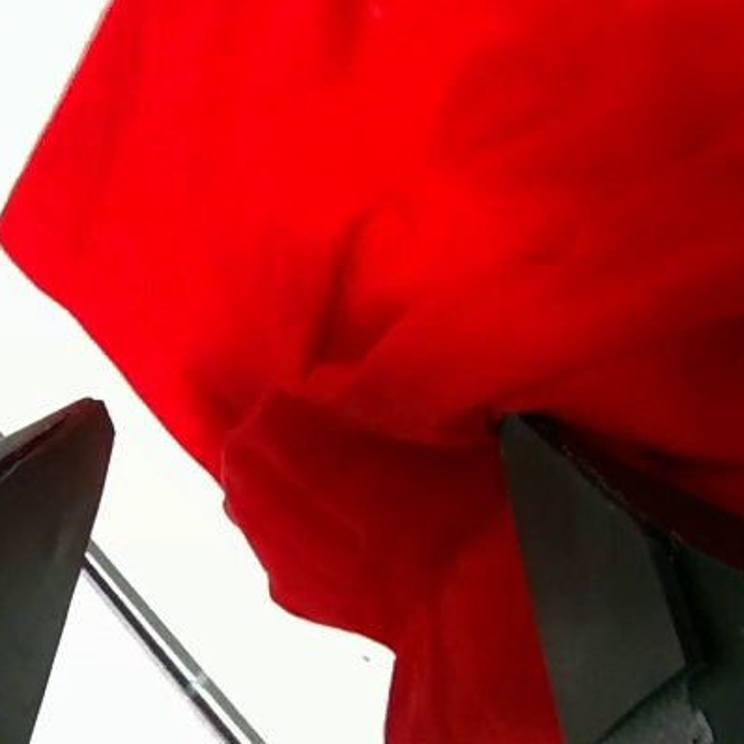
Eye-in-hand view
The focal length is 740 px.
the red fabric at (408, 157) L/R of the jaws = Right
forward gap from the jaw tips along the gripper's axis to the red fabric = 32 millimetres
